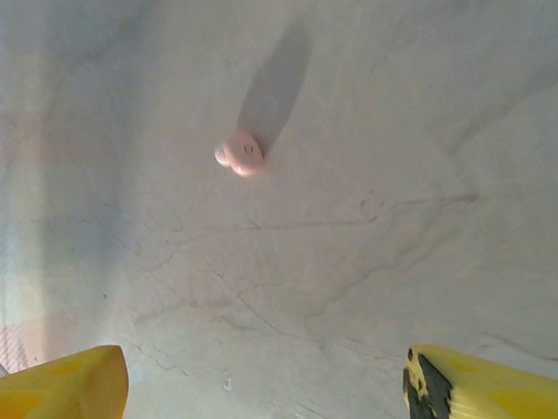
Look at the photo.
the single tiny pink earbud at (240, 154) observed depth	18.3 centimetres.
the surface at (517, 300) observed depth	13.0 centimetres.
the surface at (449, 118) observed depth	13.7 centimetres.
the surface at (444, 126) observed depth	13.9 centimetres.
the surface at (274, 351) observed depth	19.7 centimetres.
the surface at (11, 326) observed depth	46.5 centimetres.
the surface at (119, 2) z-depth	25.7 centimetres.
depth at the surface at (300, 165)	17.8 centimetres.
